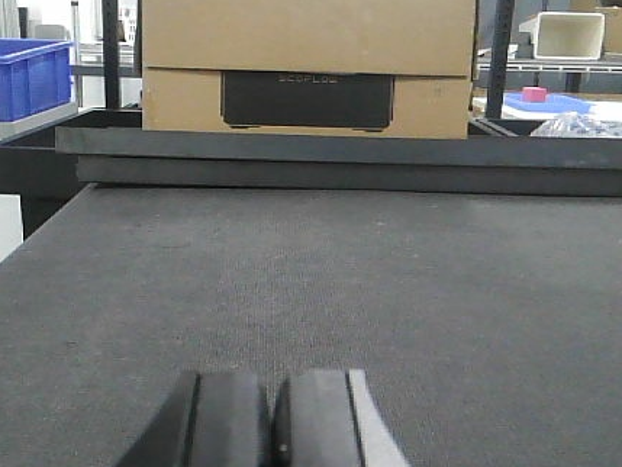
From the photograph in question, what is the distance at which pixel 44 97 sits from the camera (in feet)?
5.307

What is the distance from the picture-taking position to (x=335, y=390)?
0.105 metres

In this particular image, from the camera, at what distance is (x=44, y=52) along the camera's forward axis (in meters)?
1.604

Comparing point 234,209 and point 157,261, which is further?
point 234,209

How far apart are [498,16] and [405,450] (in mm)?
1654

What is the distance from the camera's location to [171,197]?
92.3 cm

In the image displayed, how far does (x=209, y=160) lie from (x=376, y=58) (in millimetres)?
262

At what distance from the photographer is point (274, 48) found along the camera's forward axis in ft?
3.116

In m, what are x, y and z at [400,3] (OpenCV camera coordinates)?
(0.118, -0.304, 0.951)

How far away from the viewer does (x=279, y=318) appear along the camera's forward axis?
578 millimetres

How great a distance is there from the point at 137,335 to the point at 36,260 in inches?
8.29

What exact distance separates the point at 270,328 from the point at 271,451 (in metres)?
0.470

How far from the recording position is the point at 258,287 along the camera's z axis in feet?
2.092

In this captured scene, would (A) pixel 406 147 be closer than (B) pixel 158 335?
No

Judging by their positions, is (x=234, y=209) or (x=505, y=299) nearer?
(x=505, y=299)

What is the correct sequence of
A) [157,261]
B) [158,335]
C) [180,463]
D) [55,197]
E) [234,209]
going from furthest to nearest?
[55,197] > [234,209] > [157,261] > [158,335] > [180,463]

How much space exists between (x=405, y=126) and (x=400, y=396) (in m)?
0.582

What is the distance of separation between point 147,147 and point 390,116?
0.333 metres

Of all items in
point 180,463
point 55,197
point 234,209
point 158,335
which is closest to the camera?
point 180,463

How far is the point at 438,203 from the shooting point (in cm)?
93.9

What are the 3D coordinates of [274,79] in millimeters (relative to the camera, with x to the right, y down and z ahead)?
(-49, -209, 961)

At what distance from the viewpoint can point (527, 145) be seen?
0.982 meters

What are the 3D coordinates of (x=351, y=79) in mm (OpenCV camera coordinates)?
(55, -209, 971)
